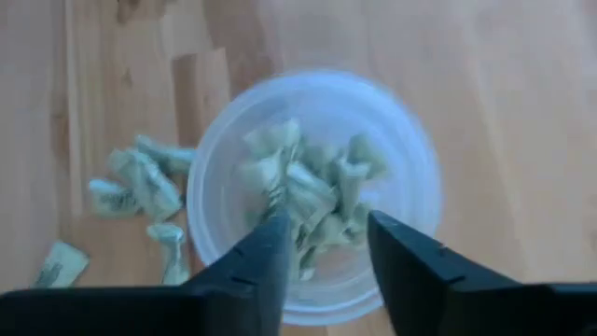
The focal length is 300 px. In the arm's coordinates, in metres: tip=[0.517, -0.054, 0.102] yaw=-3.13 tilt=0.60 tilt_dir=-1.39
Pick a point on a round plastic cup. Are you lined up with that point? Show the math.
Round plastic cup: at (340, 106)
Going straight down, the gripper lands at: (332, 226)
Offset right in the picture ≈ 0.006 m
Offset up in the picture ≈ 0.056 m
Picture right, in the arm's axes = (cos(yaw), sin(yaw)) = (cos(-3.13), sin(-3.13)) = (-1.000, -0.012)
Picture up, in the arm's axes = (-sin(yaw), cos(yaw)) = (0.012, -1.000)
Move = offset right × picture right + offset up × picture up = 0.006 × (-1.000, -0.012) + 0.056 × (0.012, -1.000) = (-0.005, -0.056) m
Goal = tip + move = (0.517, -0.054) + (-0.005, -0.056) = (0.512, -0.110) m
Length of the move = √((-0.005)² + (-0.056)²) = 0.056 m
Lined up (within 0.02 m)? 0.056 ≥ 0.02, so no
